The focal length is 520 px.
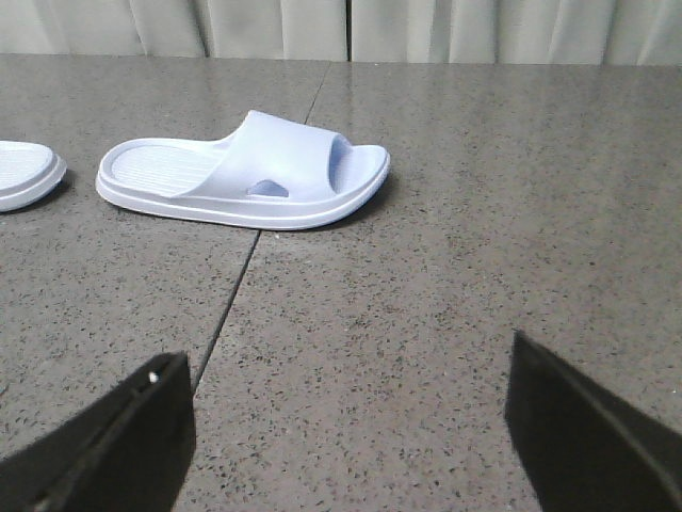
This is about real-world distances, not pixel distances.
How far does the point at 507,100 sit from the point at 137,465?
0.58 meters

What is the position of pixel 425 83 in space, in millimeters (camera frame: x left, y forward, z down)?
(-106, 638, -194)

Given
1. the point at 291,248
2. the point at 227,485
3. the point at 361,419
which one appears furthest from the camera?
the point at 291,248

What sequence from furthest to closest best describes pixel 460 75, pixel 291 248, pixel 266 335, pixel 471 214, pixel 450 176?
1. pixel 460 75
2. pixel 450 176
3. pixel 471 214
4. pixel 291 248
5. pixel 266 335

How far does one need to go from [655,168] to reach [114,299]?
0.45 meters

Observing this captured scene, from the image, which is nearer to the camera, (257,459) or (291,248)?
(257,459)

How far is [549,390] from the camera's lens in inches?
3.73

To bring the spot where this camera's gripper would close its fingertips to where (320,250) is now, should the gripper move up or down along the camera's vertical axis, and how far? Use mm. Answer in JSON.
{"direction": "up", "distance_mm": 27}

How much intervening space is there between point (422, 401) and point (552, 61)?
1.877 ft

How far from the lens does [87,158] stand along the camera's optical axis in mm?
502

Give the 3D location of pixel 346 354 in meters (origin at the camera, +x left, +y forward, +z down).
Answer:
(-0.005, 0.301, 0.064)

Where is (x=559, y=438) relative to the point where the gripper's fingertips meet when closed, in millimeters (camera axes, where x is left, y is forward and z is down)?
(-36, -25, 2)

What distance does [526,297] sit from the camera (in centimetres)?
33.5

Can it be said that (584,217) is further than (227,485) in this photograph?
Yes

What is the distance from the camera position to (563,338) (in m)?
0.31

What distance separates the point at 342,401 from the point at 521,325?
4.69 inches

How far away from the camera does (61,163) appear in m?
0.45

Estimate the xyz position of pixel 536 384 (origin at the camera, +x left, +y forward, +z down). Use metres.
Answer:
(-0.037, 0.100, 0.026)

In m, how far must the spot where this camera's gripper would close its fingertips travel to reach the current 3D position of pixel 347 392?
0.17

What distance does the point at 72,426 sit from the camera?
0.275 feet

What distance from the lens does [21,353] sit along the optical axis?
30.9 cm

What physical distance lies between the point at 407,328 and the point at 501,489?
0.339 feet

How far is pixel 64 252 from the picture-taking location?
0.39 metres

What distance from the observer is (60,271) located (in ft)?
1.21

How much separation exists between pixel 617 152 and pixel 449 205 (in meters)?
0.19

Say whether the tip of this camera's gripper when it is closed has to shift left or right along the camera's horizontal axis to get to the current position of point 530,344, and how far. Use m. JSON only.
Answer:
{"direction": "right", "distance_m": 0.038}

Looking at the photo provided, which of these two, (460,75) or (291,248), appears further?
(460,75)
